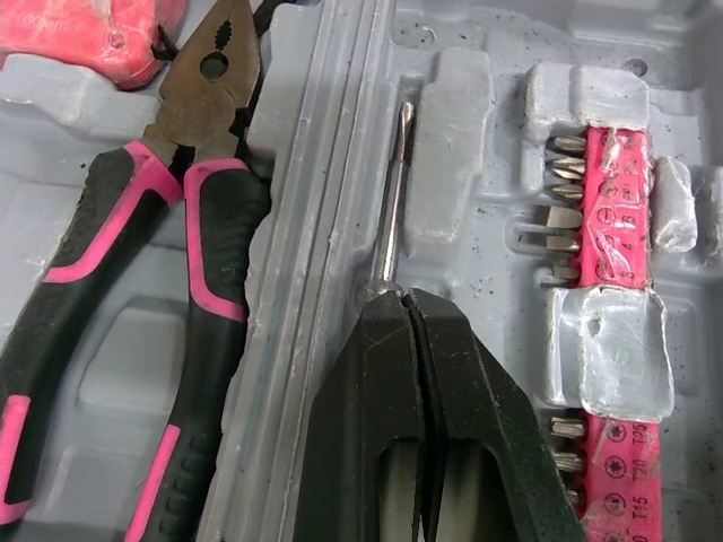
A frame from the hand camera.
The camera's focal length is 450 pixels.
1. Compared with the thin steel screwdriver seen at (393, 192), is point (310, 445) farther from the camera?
no
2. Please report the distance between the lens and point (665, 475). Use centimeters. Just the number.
11.0
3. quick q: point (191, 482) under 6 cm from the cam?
no
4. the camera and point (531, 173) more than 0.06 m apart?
yes
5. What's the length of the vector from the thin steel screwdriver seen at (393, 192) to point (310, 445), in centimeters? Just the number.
7.9
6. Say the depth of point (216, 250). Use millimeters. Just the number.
113
